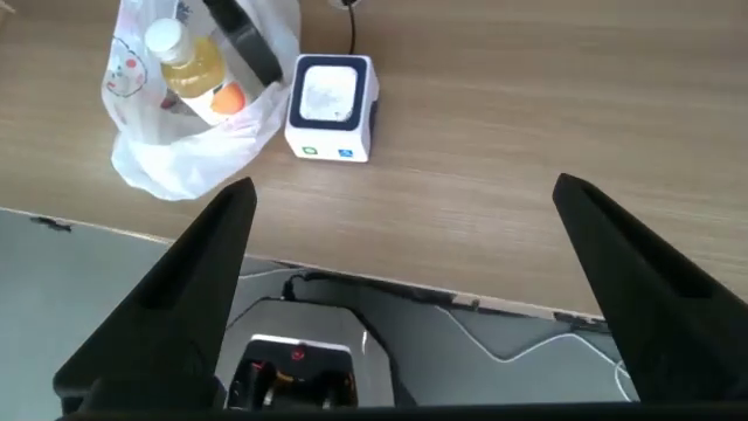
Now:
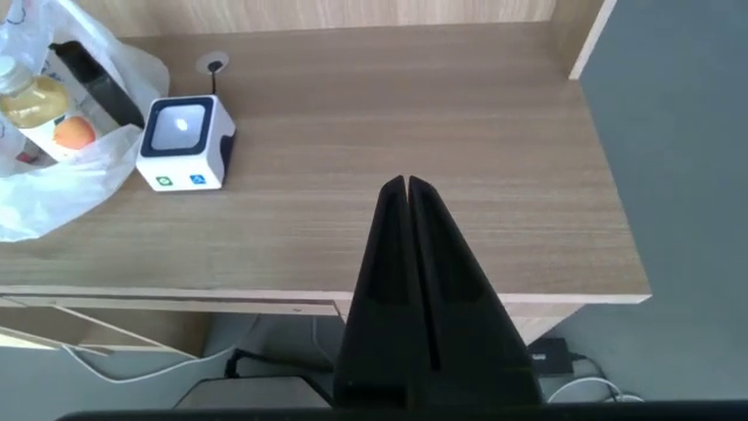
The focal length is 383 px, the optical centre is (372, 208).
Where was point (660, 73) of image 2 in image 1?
out of view
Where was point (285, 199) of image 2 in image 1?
[435, 182]
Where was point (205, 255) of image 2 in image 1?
[355, 236]
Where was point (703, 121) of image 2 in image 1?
out of view
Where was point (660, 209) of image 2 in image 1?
out of view
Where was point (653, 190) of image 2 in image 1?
out of view
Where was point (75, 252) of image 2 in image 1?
hidden
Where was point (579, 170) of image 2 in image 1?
out of view
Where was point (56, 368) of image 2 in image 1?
hidden
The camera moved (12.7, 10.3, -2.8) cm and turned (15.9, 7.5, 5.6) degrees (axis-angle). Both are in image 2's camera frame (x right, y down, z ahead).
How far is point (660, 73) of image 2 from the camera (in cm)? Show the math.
Same point in image 1: out of view, so can't triangulate
Depth ≈ 156.3 cm
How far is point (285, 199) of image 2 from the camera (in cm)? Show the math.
Same point in image 1: (435, 182)
Lens distortion: small
Without the rotation = (435, 182) rotated by (-15.9, -7.5, -5.6) degrees = (387, 285)
Disparity in x = 387 - 285 = 102 px
Pixels from centre = 387 - 372 = 15 px
Depth = (focal length × move right - pixels from centre × move ahead) / disparity = (383 × 12.7 - 15 × (-2.8)) / 102 = (4864.1 - (-42)) / 102 = 4906.1 / 102 = 48.1 cm
